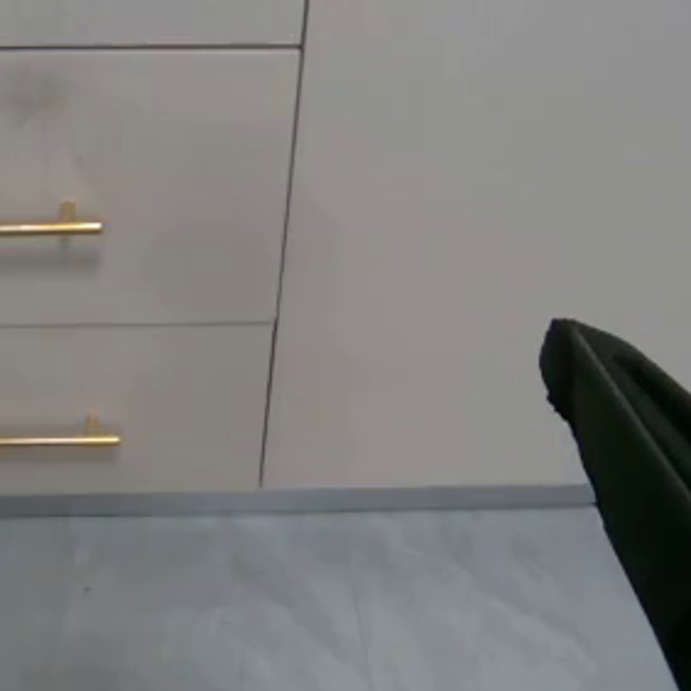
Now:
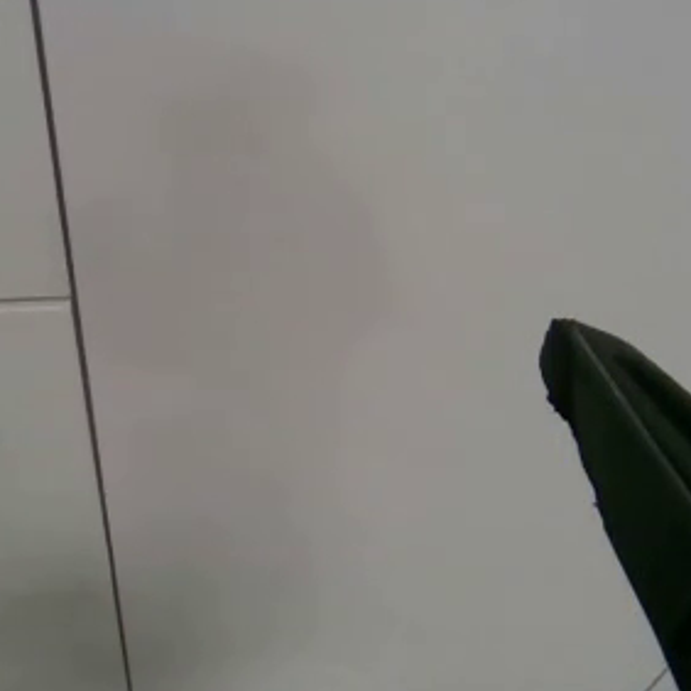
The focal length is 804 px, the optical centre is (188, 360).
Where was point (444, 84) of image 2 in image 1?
out of view
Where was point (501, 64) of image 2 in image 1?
out of view
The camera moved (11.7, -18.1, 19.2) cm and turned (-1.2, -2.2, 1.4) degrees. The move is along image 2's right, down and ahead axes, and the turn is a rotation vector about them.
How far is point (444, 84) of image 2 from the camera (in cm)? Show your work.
Match in image 1: out of view, so can't triangulate
Depth by eye ≈ 23.8 cm
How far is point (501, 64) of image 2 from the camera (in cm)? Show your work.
Match in image 1: out of view, so can't triangulate
Depth by eye ≈ 23.3 cm
